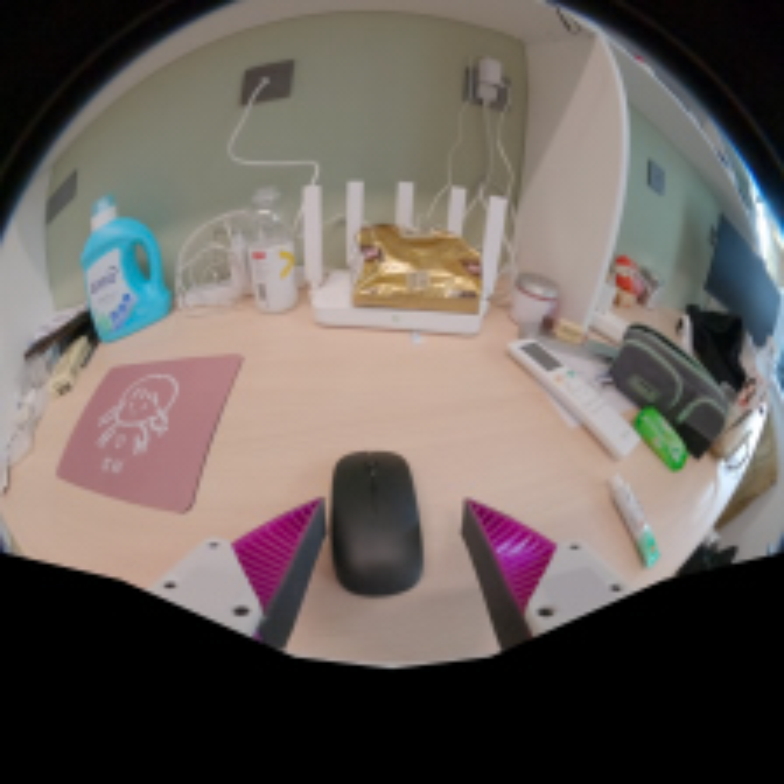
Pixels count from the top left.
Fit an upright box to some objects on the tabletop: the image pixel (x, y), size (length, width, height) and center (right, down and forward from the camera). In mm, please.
1. black computer mouse: [376, 516]; [99, 52, 32]; [-11, 85, 188] mm

